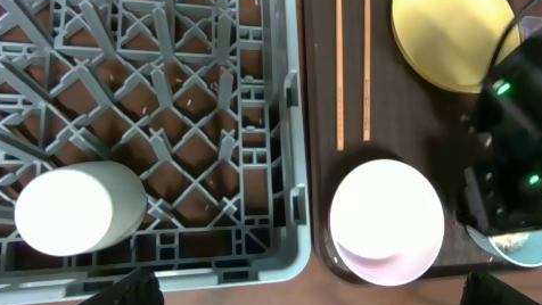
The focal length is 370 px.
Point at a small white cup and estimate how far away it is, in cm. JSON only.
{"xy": [80, 208], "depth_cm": 23.7}
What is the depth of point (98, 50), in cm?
34.7
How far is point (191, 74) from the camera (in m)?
0.365
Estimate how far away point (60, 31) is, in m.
0.342
